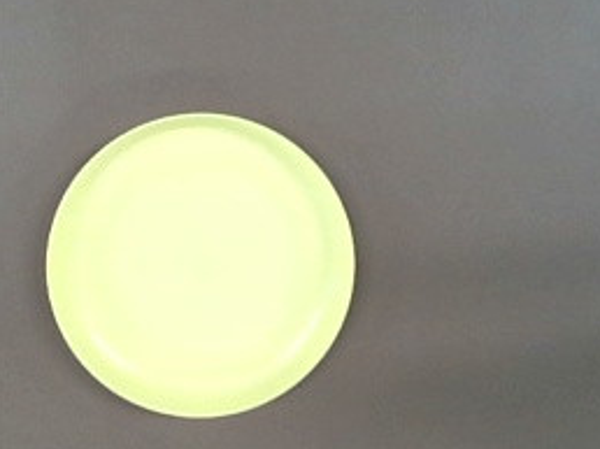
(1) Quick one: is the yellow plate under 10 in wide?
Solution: yes
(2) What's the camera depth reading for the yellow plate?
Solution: 21.6 in
